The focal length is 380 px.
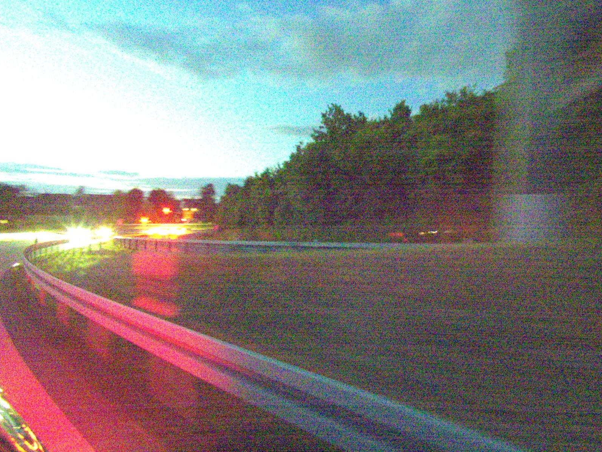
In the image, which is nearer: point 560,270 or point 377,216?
point 560,270

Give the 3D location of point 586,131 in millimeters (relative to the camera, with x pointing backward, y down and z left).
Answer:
(-28921, -7088, -22100)

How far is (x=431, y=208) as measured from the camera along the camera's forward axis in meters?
26.9

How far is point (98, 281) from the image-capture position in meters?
10.0

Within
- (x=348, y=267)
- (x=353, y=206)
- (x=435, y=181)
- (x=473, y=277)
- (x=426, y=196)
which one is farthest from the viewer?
(x=353, y=206)

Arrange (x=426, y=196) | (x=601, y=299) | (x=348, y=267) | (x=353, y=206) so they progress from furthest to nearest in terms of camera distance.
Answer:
(x=353, y=206), (x=426, y=196), (x=348, y=267), (x=601, y=299)

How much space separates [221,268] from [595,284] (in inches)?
238

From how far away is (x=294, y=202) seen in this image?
123 ft

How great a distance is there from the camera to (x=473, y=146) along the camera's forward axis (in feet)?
99.0

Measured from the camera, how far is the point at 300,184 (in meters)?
33.7

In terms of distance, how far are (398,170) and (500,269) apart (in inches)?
1101

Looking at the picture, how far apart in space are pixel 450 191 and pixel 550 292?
24579mm

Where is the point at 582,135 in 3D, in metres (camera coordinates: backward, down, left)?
(-29.07, -6.88, -21.91)

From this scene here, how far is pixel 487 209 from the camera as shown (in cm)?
2472

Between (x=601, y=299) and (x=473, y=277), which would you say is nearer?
(x=601, y=299)

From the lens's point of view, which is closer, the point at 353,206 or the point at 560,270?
the point at 560,270

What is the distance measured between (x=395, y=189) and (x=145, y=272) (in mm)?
24484

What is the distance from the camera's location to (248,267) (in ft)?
24.2

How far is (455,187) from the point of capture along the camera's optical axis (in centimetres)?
2731

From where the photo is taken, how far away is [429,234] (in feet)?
82.3

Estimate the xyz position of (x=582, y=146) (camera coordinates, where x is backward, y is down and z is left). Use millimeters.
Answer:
(-26161, -5419, -19701)

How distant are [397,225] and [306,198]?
10.7m

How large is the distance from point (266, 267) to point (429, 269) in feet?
10.1
